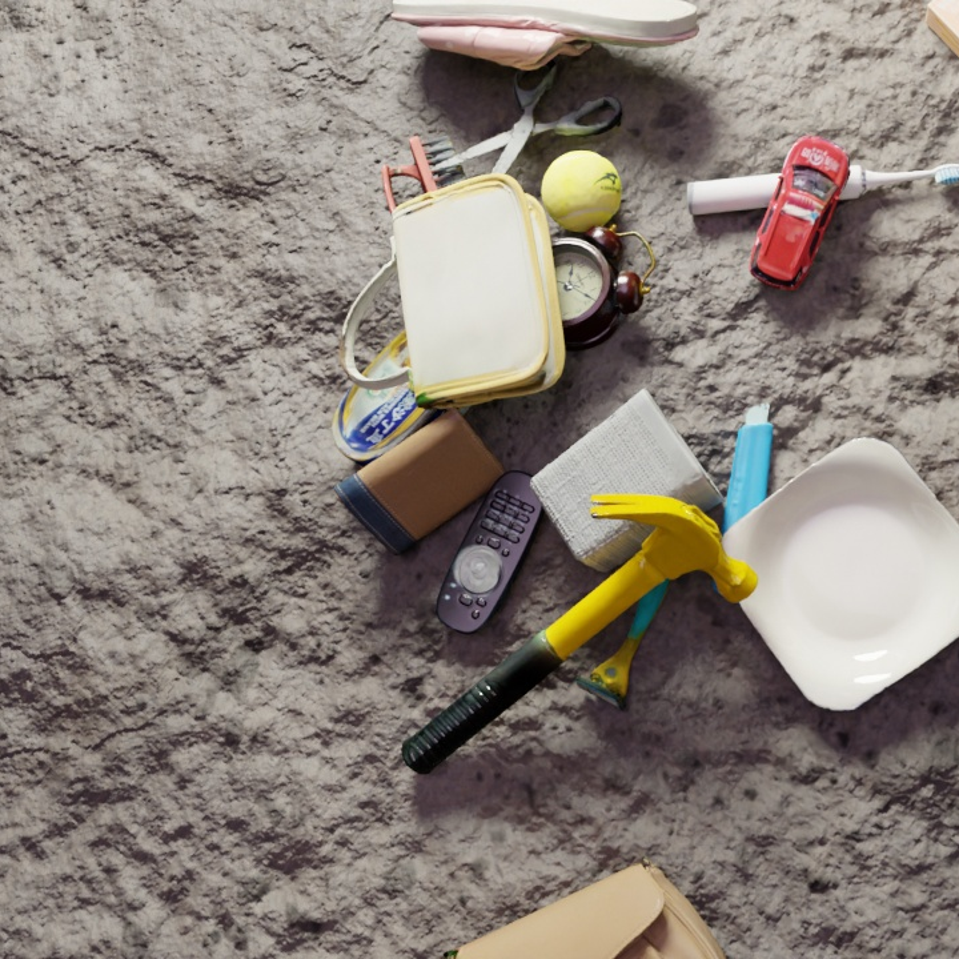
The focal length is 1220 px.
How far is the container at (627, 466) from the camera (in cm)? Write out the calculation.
Edge pixels: (559, 533), (685, 441)
Actual size across the line of sight ≈ 11.9 cm
Apparent size = √((685 − 559)² + (533 − 441)²) = 156 px
Distance from the camera = focal length × actual size ÷ apparent size = 1220 × 11.9 ÷ 156 = 93.1 cm
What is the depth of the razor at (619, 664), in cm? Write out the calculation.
Edge pixels: (668, 582), (583, 689)
Actual size across the line of sight ≈ 10.4 cm
Apparent size = √((668 − 583)² + (689 − 582)²) = 137 px
Distance from the camera = focal length × actual size ÷ apparent size = 1220 × 10.4 ÷ 137 = 92.6 cm
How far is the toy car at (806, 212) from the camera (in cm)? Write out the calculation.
Edge pixels: (828, 141), (768, 286)
Actual size across the line of sight ≈ 12.3 cm
Apparent size = √((828 − 768)² + (286 − 141)²) = 157 px
Distance from the camera = focal length × actual size ÷ apparent size = 1220 × 12.3 ÷ 157 = 95.6 cm
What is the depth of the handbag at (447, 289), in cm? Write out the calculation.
Edge pixels: (465, 178), (465, 407)
Actual size across the line of sight ≈ 17.8 cm
Apparent size = 407 − 178 = 229 px
Distance from the camera = focal length × actual size ÷ apparent size = 1220 × 17.8 ÷ 229 = 94.8 cm
